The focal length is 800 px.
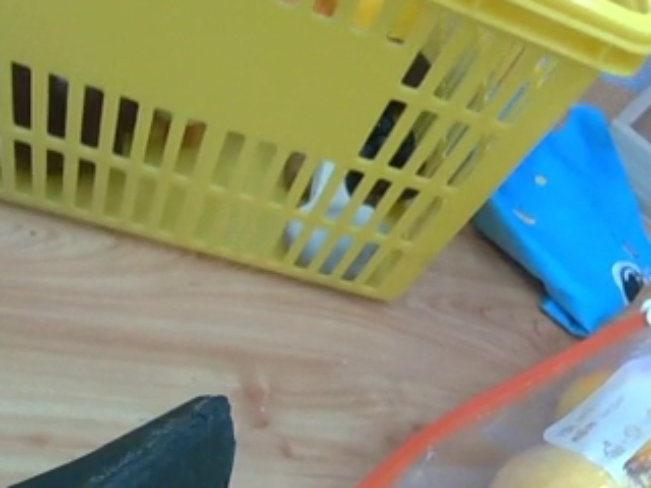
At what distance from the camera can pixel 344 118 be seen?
0.376 m

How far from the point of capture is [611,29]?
305mm

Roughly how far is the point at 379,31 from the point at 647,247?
0.379 meters

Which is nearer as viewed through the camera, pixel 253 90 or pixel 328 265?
pixel 253 90

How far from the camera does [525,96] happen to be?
1.168 ft

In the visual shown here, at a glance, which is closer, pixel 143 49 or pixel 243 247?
pixel 143 49

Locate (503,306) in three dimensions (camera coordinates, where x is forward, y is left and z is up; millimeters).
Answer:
(531, -121, -42)

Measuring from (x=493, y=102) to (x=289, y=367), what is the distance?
0.612 ft

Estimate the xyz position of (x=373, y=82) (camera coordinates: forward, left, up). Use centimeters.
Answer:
(35.7, -2.2, 7.0)

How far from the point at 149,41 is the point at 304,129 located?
74 mm

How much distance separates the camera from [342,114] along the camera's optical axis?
1.226 feet

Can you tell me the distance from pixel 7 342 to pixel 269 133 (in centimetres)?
16.3

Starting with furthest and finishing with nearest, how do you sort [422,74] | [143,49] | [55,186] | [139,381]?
1. [422,74]
2. [55,186]
3. [139,381]
4. [143,49]

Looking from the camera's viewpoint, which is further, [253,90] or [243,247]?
[243,247]

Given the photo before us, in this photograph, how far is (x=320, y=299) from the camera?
48.6 cm

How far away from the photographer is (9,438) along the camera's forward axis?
0.380 m

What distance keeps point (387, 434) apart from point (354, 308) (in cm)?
8.6

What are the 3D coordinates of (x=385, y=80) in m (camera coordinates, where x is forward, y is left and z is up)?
(0.355, -0.027, 0.071)

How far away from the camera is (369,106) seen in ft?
1.207

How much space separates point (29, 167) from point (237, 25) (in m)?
0.165

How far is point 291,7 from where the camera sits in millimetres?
333

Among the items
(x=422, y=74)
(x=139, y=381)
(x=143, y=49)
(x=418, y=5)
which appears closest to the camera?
(x=418, y=5)

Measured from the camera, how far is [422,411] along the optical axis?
1.490 ft
